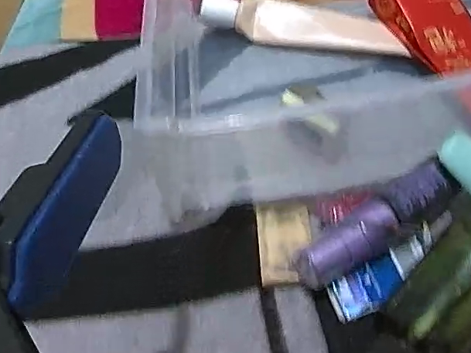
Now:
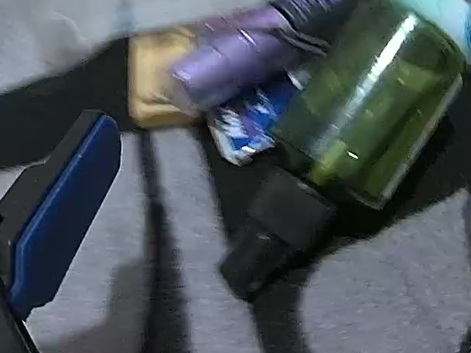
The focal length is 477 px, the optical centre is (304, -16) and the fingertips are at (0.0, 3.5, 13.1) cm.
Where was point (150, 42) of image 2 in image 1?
[272, 218]
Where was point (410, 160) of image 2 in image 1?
out of view
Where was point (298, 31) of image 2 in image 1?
[402, 222]
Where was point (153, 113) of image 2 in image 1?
[279, 280]
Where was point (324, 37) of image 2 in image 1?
[420, 223]
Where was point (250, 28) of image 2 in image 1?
[365, 221]
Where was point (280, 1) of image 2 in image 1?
[389, 198]
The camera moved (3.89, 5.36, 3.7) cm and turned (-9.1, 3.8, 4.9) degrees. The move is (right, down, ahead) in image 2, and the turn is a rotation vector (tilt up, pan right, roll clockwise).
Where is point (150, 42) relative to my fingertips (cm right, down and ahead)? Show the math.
Match in image 1: (272, 218)
Lens distortion: large, but it mostly cancels out here
Corrected for the turn = (272, 218) rotated by (9.1, -3.8, -4.9) degrees = (259, 134)
Shift in x = 259 - 150 = 109 px
Pixels from centre = 259 - 304 = -45 px
Depth = (focal length · move right - pixels from centre · move ahead) / shift = (477 · 3.89 - (-45) · 3.7) / 109 = (1855.53 - (-166.5)) / 109 = 2022.03 / 109 = 18.6 cm
Right of the camera ≈ -6.3 cm
Down from the camera ≈ 2.4 cm
From the fingertips = (right, down, depth) - fingertips = (-6.3, 2.4, 18.6) - (0.0, 3.5, 13.1) = (-6.3, -1.1, 5.5) cm
If I closed now, would that point be between the fingertips? no
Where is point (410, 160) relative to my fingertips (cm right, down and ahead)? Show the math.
Match in image 1: out of view, so can't triangulate
Depth ≈ 12.4 cm
Right of the camera ≈ 2.9 cm
Down from the camera ≈ 4.9 cm
From the fingertips = (right, down, depth) - fingertips = (2.9, 4.9, 12.4) - (0.0, 3.5, 13.1) = (2.9, 1.4, -0.7) cm
If I closed now, would that point be between the fingertips? maybe
